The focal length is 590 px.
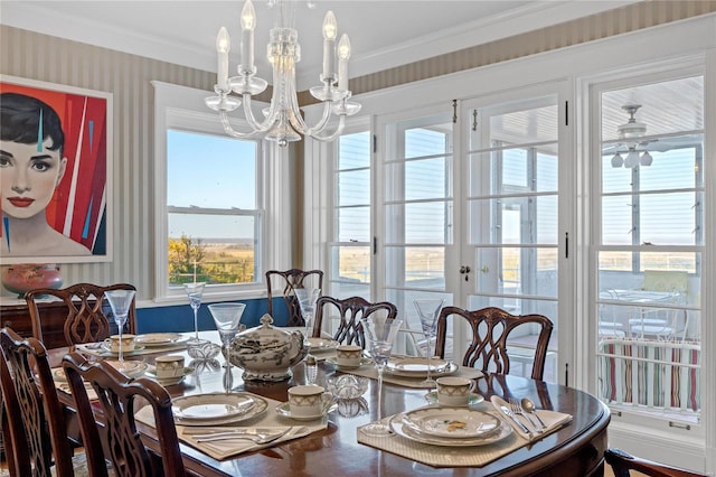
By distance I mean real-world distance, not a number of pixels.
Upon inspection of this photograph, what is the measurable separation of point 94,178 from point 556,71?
2.87 m

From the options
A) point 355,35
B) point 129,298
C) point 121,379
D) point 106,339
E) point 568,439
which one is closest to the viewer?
point 121,379

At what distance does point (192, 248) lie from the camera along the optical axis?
432 cm

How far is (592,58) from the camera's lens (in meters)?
3.21

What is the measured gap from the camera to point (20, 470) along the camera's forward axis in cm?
182

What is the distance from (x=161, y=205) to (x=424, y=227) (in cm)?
182

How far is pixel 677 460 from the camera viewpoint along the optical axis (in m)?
2.96

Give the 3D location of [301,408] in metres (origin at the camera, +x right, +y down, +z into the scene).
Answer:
(-0.14, 0.42, 1.46)

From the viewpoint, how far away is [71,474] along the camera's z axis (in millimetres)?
1522

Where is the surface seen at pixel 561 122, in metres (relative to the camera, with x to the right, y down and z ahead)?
(1.15, -0.66, 3.35)

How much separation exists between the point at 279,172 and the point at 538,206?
7.10 feet

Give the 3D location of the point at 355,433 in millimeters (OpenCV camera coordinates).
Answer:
(-7, 456, 1377)

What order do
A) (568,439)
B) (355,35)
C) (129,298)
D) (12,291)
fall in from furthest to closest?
(355,35), (12,291), (129,298), (568,439)

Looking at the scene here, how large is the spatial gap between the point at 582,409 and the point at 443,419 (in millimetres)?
421

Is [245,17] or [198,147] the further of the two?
[198,147]

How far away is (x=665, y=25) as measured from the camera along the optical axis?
116 inches

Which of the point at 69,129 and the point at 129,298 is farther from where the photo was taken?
the point at 69,129

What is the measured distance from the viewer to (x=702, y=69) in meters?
2.92

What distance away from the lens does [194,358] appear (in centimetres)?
220

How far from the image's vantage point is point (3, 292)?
3.34 metres

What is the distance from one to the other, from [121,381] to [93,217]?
2920 millimetres

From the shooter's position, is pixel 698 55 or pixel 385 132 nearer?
pixel 698 55

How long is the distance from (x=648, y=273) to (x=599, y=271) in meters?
0.25
